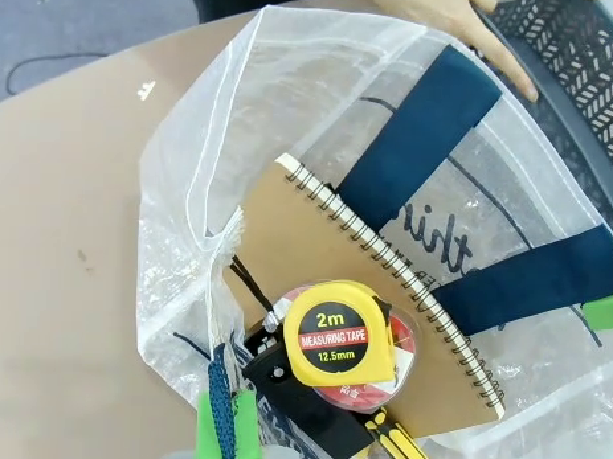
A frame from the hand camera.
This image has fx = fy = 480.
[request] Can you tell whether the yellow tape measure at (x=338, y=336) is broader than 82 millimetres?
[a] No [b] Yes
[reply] a
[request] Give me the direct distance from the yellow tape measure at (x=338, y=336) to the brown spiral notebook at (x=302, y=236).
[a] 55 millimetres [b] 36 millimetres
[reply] a
